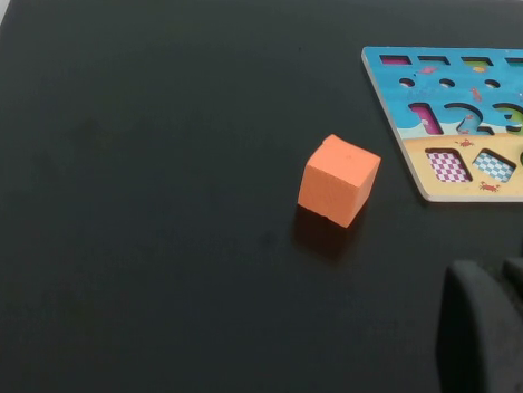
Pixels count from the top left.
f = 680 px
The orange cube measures 41 millimetres across.
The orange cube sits 380 millimetres from the camera.
